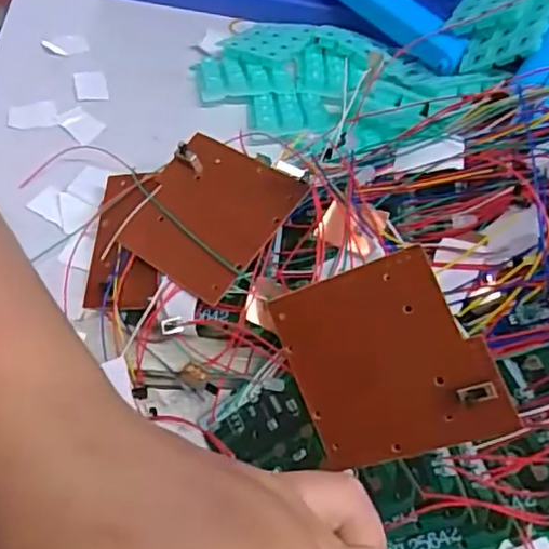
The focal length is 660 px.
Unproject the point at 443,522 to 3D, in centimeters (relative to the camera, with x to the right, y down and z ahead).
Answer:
(6.1, 9.1, 26.0)

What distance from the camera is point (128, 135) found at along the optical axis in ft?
1.29

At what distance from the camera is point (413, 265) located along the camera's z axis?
251 millimetres

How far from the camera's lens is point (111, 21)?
0.46 meters

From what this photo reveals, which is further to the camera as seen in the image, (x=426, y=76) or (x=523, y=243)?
(x=426, y=76)

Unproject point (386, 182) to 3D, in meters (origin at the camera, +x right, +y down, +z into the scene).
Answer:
(0.049, -0.041, 0.294)

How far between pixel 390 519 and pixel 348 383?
0.05m

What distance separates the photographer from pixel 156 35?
45.9 cm

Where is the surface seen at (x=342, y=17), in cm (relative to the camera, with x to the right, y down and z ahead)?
(4.7, -17.9, 45.0)

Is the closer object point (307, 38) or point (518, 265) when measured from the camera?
point (518, 265)

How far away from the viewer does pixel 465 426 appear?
253 mm

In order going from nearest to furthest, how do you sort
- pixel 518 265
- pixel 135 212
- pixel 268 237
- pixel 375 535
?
pixel 375 535 < pixel 518 265 < pixel 268 237 < pixel 135 212

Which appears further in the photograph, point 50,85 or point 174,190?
point 50,85

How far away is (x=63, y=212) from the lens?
344 millimetres

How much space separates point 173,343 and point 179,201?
0.07 meters

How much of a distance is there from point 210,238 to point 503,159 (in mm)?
129

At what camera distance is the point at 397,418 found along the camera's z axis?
0.26 m

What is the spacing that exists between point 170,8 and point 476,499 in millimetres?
384

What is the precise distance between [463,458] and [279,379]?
0.08 m

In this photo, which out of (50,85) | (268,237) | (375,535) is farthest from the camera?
(50,85)

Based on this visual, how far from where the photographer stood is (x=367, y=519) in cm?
22.1

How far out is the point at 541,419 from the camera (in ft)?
0.80
